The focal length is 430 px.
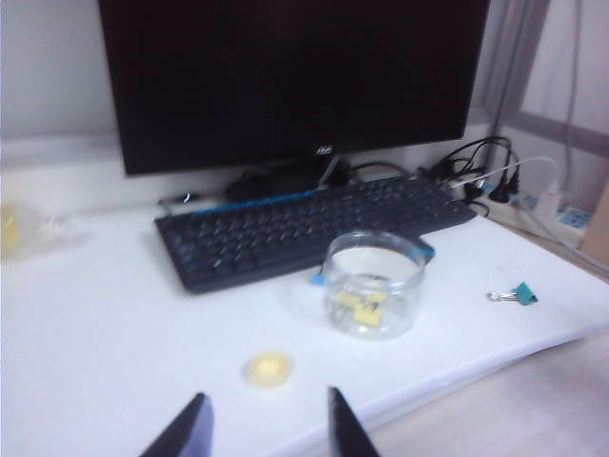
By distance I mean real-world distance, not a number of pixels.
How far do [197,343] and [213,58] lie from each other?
325 mm

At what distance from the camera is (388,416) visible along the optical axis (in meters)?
0.395

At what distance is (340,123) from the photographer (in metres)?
0.630

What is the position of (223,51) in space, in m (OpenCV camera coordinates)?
(-0.105, -0.210, 0.511)

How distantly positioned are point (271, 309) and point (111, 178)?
0.330m

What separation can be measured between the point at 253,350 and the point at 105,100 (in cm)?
43.2

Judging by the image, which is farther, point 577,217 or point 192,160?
point 577,217

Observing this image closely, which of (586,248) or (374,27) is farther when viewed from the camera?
(586,248)

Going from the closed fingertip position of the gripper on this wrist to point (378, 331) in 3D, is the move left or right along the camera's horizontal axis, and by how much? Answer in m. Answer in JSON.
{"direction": "right", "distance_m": 0.072}

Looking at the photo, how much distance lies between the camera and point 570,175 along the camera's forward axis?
811mm

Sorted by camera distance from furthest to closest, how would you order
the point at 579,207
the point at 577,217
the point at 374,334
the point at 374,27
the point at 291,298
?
the point at 579,207
the point at 577,217
the point at 374,27
the point at 291,298
the point at 374,334

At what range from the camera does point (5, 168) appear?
0.546 meters

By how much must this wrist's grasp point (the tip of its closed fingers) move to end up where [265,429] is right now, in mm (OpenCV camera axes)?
(-26, 113, 232)

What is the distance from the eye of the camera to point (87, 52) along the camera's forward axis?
574 mm

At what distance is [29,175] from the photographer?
56.2 cm

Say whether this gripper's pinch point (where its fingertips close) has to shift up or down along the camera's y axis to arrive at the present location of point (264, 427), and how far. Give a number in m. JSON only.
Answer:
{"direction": "down", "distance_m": 0.112}

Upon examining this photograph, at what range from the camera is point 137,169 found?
1.757ft

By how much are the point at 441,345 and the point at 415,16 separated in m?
0.446

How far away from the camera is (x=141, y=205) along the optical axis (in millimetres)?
649

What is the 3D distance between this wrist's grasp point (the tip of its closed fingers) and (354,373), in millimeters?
303

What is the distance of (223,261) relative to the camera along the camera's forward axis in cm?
48.5

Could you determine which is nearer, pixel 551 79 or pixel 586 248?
pixel 586 248

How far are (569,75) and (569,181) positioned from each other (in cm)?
19.4

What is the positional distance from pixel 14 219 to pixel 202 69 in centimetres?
27.3

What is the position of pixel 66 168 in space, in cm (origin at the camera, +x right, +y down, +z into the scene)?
(-32.9, -8.1, 58.0)

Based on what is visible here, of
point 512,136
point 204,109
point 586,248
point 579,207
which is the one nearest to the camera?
point 204,109

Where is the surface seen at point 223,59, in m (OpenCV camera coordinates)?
(-0.106, -0.202, 0.516)
